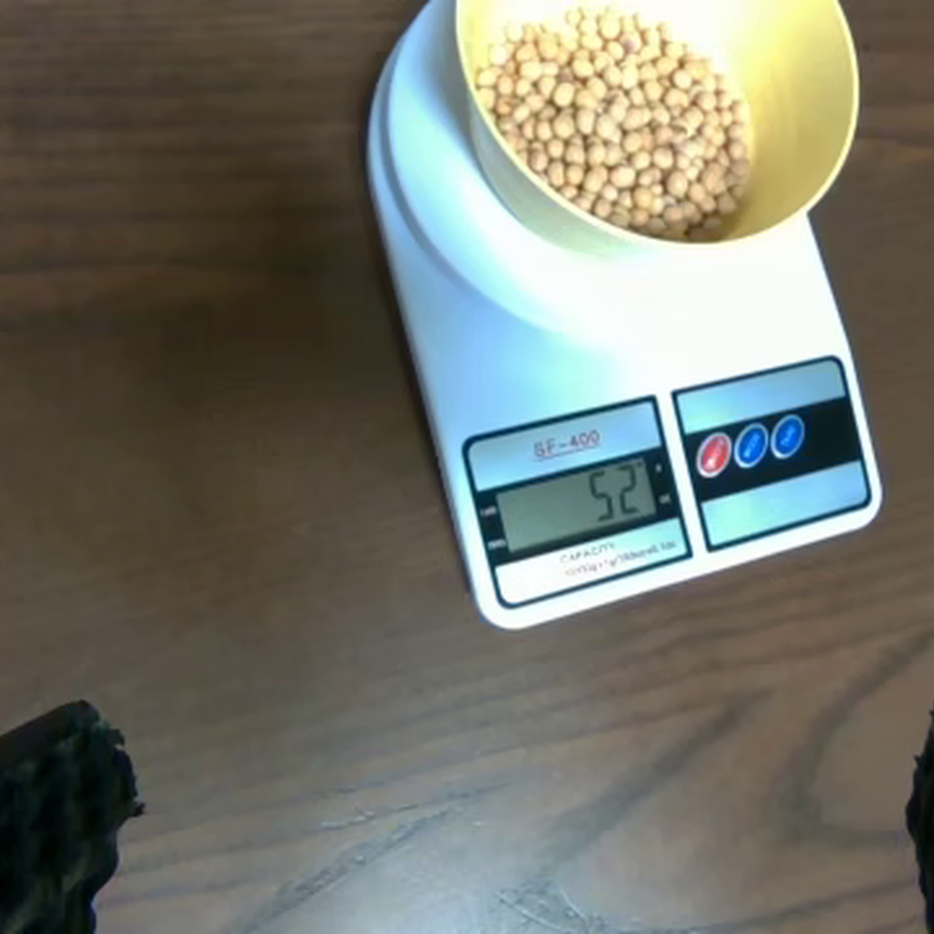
How far apart are the jaw tips and the bowl at (652, 118)?
1) 13.8 cm
2) 23.5 cm
2) 23.5 cm
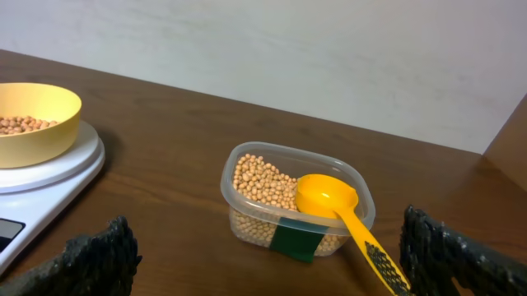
How far apart are the jaw tips and the scale at (49, 185)?
1) 46.3 cm
2) 27.7 cm
2) 27.7 cm
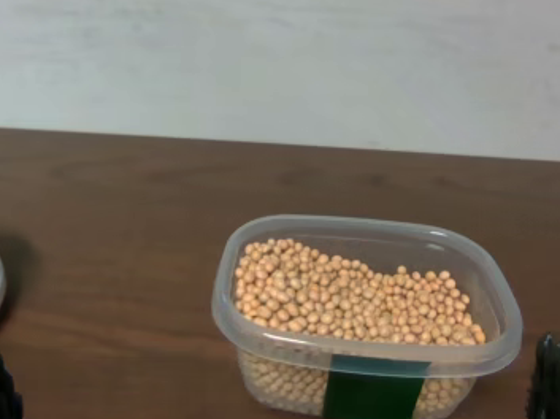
How far apart are the jaw tips and the beans at (349, 291)?
1) 15.4 cm
2) 30.5 cm
3) 21.6 cm
4) 42.9 cm
3) 21.6 cm
